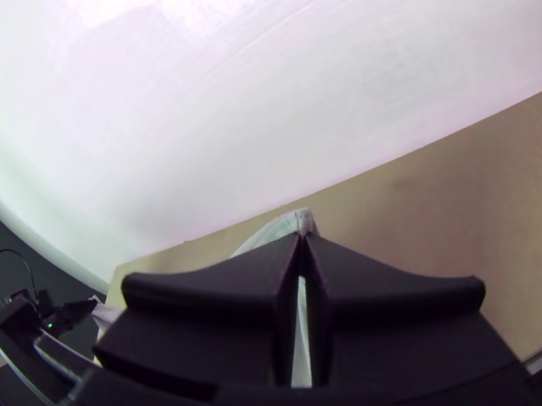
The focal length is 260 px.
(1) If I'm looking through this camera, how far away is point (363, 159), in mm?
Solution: Approximately 311 mm.
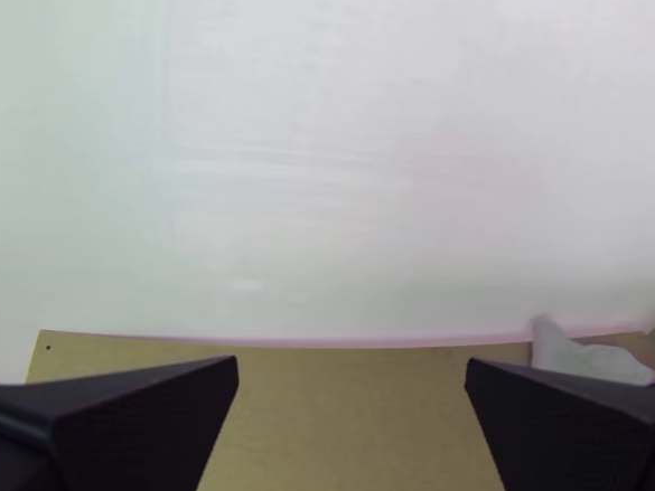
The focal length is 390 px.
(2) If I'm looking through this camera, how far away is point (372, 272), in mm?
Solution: Approximately 460 mm.
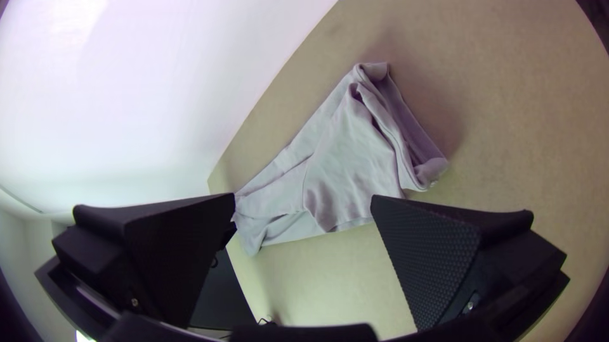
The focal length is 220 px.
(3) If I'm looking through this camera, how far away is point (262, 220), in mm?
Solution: Approximately 510 mm.
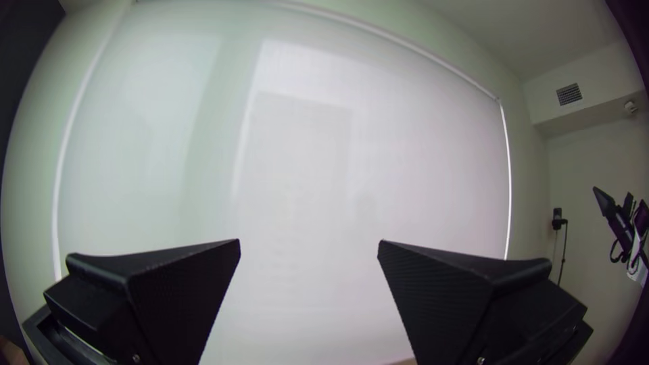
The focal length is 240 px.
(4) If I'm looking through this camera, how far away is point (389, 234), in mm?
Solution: Approximately 659 mm.
